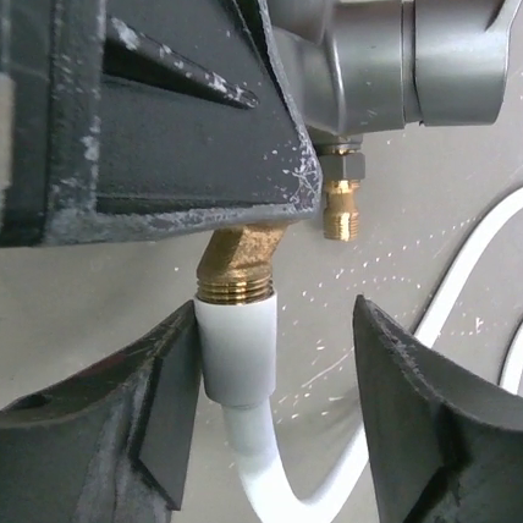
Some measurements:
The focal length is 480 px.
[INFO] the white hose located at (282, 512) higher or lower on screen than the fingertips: lower
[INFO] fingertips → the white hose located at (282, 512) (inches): 3
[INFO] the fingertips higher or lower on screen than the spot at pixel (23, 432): higher
